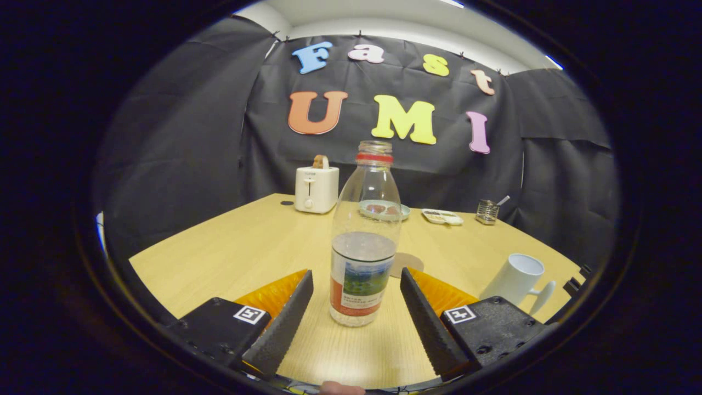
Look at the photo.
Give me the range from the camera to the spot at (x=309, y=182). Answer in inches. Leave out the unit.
22.1

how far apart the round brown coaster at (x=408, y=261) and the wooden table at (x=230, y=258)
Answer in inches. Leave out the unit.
14.0

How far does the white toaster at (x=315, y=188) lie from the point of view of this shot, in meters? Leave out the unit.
0.570

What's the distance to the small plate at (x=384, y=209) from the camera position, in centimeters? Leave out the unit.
14.0

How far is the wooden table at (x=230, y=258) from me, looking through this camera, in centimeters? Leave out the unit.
27.0

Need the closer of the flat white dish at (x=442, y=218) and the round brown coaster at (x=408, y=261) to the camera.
round brown coaster

